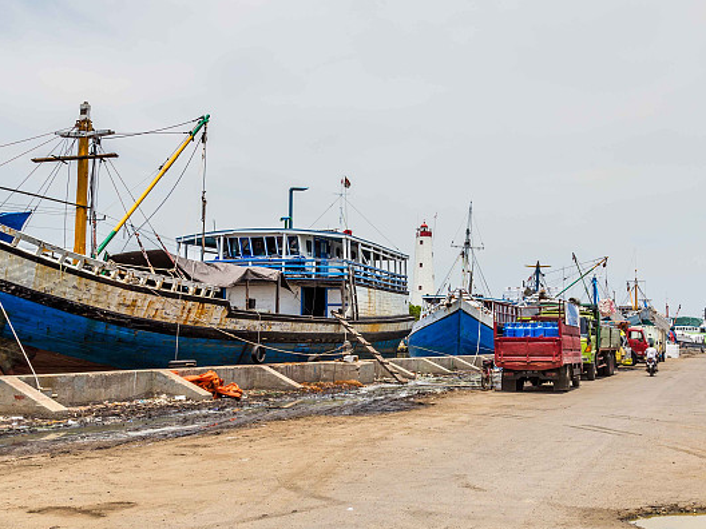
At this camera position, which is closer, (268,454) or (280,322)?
(268,454)

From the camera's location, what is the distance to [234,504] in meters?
6.52

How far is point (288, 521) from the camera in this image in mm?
5880

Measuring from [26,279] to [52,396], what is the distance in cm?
610

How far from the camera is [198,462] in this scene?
873 centimetres

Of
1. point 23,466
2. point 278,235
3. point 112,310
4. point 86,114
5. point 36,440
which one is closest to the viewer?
point 23,466

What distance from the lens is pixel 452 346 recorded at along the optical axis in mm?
37306

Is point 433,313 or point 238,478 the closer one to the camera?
point 238,478

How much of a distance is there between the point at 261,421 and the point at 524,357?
374 inches

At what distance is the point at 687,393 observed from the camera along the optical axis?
20.2 m

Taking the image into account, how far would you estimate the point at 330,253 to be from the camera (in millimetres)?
32459

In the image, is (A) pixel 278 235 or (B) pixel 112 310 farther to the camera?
(A) pixel 278 235

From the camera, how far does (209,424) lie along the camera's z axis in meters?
13.0

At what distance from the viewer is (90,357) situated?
21.0 meters

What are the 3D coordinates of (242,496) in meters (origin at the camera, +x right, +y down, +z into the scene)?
(-1.00, 2.11, 6.86)

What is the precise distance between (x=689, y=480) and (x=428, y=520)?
3341 mm

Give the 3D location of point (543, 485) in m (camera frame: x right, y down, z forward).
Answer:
(1.88, 2.18, 7.34)

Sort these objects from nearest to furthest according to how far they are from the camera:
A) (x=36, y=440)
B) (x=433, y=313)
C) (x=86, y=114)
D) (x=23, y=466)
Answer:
(x=23, y=466)
(x=36, y=440)
(x=86, y=114)
(x=433, y=313)

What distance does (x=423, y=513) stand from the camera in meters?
6.13

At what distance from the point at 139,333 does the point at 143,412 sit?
7.74m

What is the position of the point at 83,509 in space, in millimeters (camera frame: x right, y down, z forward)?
(-2227, 2032, 6295)

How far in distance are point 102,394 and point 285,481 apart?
9097mm

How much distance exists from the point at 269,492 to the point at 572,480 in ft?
10.1
